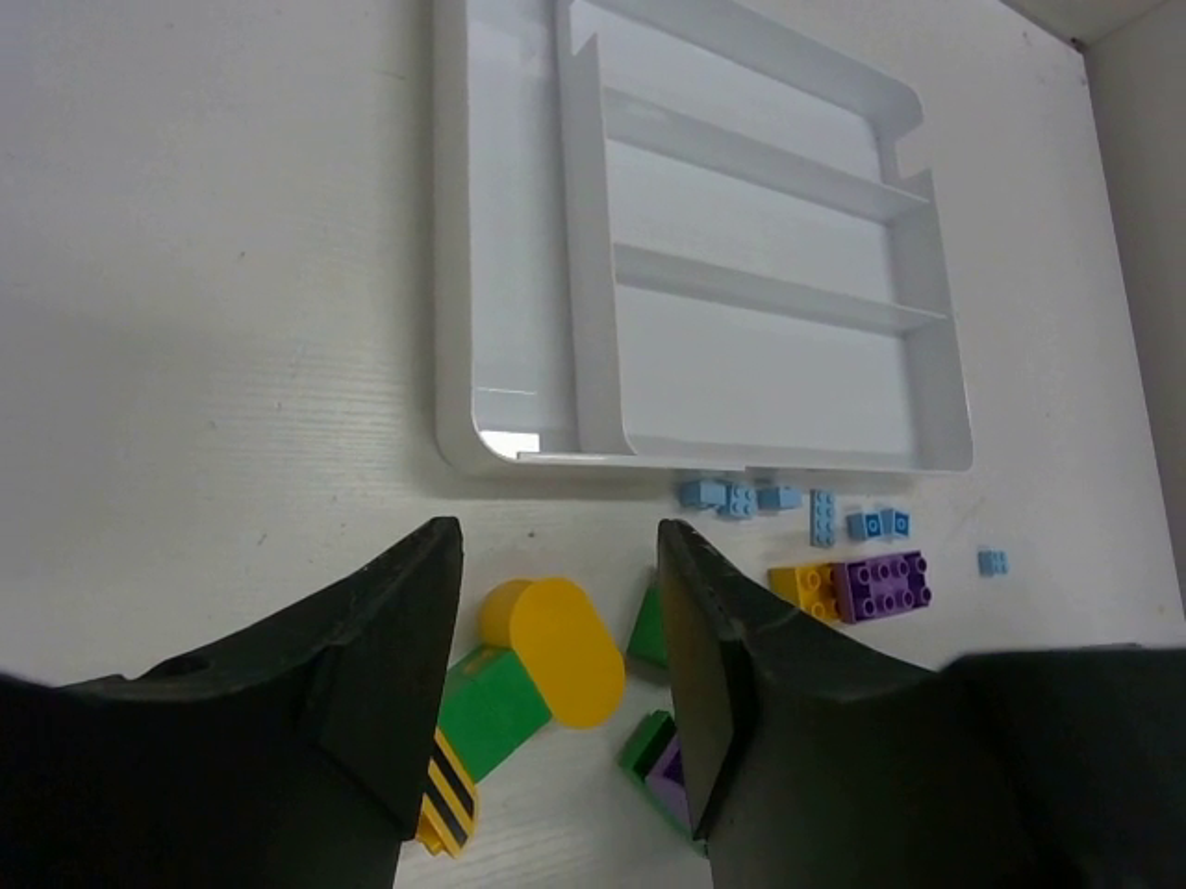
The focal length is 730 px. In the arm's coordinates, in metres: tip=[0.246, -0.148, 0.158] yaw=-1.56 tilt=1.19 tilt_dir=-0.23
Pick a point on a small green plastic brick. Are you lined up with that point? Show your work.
Small green plastic brick: pixel (492, 704)
Going straight down, the gripper lands at: (380, 580)
Offset right in the picture: about 0.036 m
Offset up in the picture: about -0.046 m
Picture right, in the arm's axes = (cos(yaw), sin(yaw)) = (cos(-1.56), sin(-1.56)) = (0.011, -1.000)
Picture up, in the arm's axes = (-sin(yaw), cos(yaw)) = (1.000, 0.011)
Move = offset right * picture right + offset up * picture up = 0.036 * (0.011, -1.000) + (-0.046) * (1.000, 0.011) = (-0.046, -0.037) m
Target = tip + move = (0.246, -0.148) + (-0.046, -0.037) = (0.200, -0.185) m
Distance to move = sqrt((-0.046)^2 + (-0.037)^2) = 0.059 m
Lined up (within 0.02 m)? 0.059 >= 0.02, so no
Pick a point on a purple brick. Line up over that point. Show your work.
Purple brick: pixel (886, 584)
Going straight down, the gripper lands at: (380, 580)
Offset right in the picture: about 0.254 m
Offset up in the picture: about 0.001 m
Picture right, in the arm's axes = (cos(yaw), sin(yaw)) = (cos(-1.56), sin(-1.56)) = (0.011, -1.000)
Picture up, in the arm's axes = (-sin(yaw), cos(yaw)) = (1.000, 0.011)
Move = offset right * picture right + offset up * picture up = 0.254 * (0.011, -1.000) + 0.001 * (1.000, 0.011) = (0.004, -0.254) m
Target = tip + move = (0.246, -0.148) + (0.004, -0.254) = (0.250, -0.402) m
Distance to move = sqrt(0.004^2 + (-0.254)^2) = 0.254 m
Already lined up (within 0.02 m)? 0.254 >= 0.02, so no
